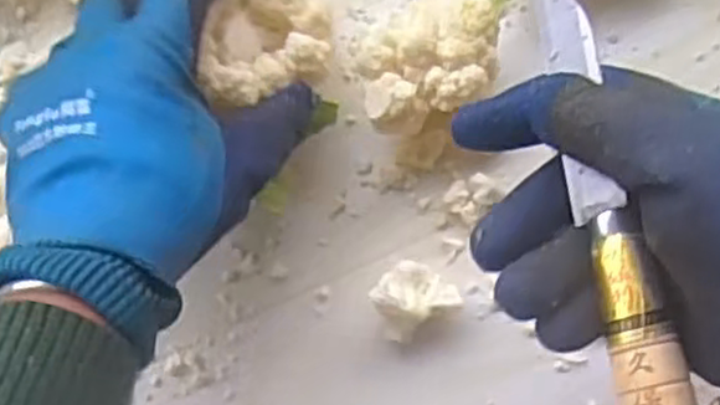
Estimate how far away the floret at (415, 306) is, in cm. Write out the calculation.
Edges: (385, 332), (456, 286)
Real size ≈ 4.1 cm
Size in pixels = sqrt((456 - 385)^2 + (332 - 286)^2) = 85 px
Focal length ≈ 910 px
Depth = focal length * real size / size in pixels = 910 * 4.1 / 85 = 43.9 cm
